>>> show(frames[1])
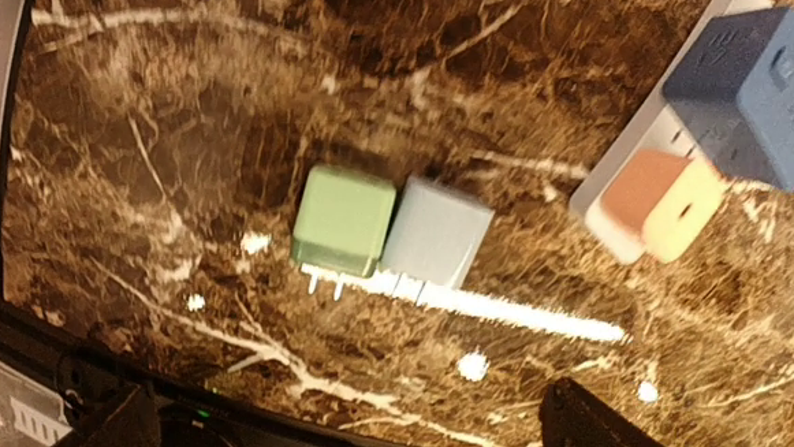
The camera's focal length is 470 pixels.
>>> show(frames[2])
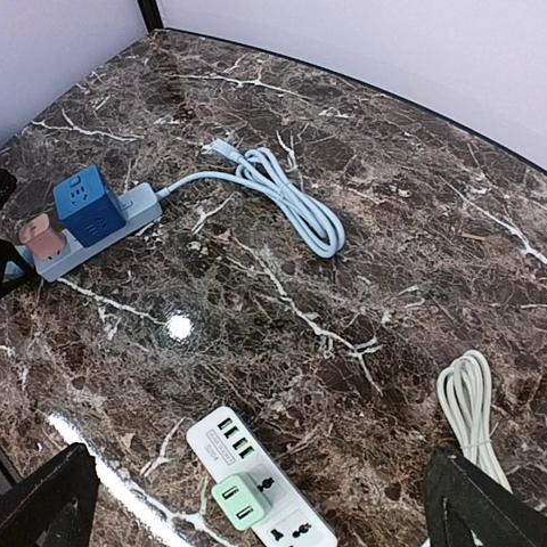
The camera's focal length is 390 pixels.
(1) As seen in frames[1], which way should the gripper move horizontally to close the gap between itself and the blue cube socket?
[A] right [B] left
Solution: [A] right
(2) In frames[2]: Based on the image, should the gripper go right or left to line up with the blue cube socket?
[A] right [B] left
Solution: [B] left
